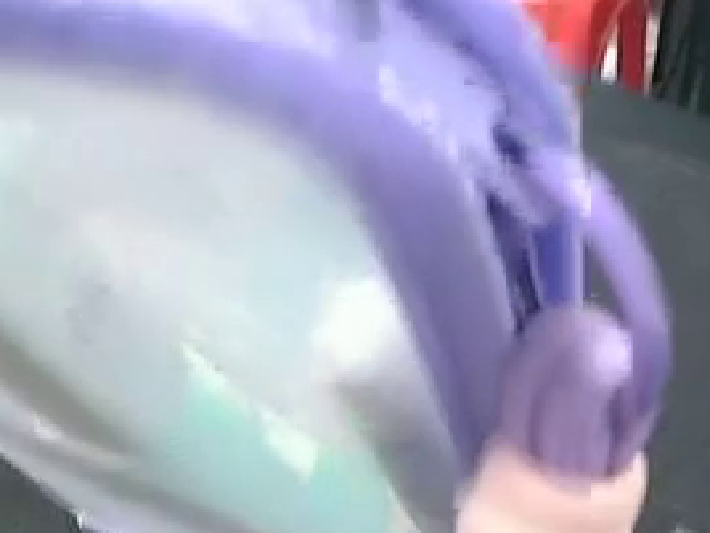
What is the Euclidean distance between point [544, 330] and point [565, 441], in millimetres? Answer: Straight line: 11 mm.
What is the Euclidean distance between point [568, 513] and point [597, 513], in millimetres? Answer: Straight line: 3 mm.
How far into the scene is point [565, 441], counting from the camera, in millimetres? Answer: It's about 115 mm away.
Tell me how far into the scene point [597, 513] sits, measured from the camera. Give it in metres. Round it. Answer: Around 0.12 m.
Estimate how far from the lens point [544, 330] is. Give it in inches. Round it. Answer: Looks like 4 in.
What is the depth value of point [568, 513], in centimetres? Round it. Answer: Roughly 12 cm.
